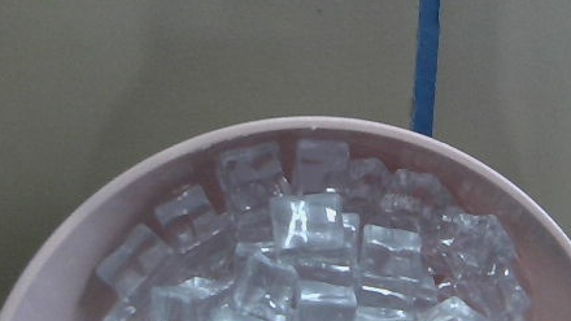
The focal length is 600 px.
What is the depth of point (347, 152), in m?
0.213
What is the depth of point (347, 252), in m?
0.220
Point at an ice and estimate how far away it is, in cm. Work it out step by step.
Pixel: (321, 160)
Edges: (294, 165), (347, 169)
Apparent size = √((347 − 294)² + (169 − 165)²) = 53 px
Actual size ≈ 1.9 cm
Depth = focal length × actual size / apparent size = 600 × 1.9 / 53 = 21.5 cm
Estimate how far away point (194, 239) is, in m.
0.232
